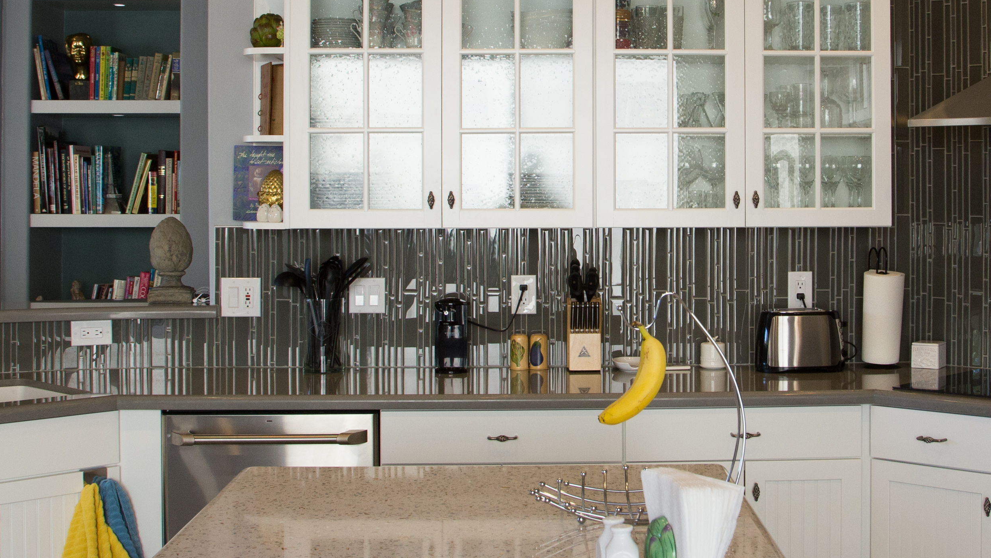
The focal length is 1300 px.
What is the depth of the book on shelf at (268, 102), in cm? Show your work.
Endpoints: (269, 63), (269, 134)
True size: about 22.3 cm
Size in the image = 134 - 63 = 71 px
Distance from the camera = focal length * true size / size in the image = 1300 * 22.3 / 71 = 408.3 cm
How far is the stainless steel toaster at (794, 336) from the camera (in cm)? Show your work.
Endpoints: (756, 340), (842, 340)
True size: about 26.2 cm
Size in the image = 842 - 756 = 86 px
Distance from the camera = focal length * true size / size in the image = 1300 * 26.2 / 86 = 396.0 cm
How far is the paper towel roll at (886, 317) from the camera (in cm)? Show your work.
Endpoints: (884, 271), (878, 365)
True size: about 28.9 cm
Size in the image = sqrt((884 - 878)^2 + (365 - 271)^2) = 94 px
Distance from the camera = focal length * true size / size in the image = 1300 * 28.9 / 94 = 399.7 cm
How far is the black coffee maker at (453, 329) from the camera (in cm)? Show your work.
Endpoints: (451, 294), (451, 374)
True size: about 23.9 cm
Size in the image = 374 - 294 = 80 px
Distance from the camera = focal length * true size / size in the image = 1300 * 23.9 / 80 = 388.4 cm
